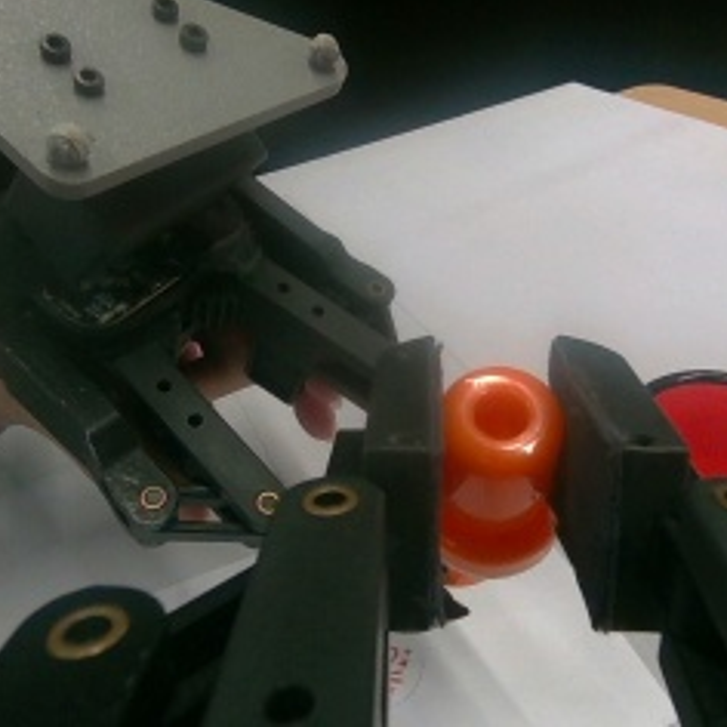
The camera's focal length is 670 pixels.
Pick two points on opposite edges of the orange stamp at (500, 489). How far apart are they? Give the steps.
True size ≈ 3.2 cm
Edges: (498, 575), (505, 369)
Apparent size = sqrt((505 - 498)^2 + (575 - 369)^2) = 206 px
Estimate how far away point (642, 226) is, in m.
0.383
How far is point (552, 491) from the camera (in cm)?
9.6
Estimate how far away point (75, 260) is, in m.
0.130
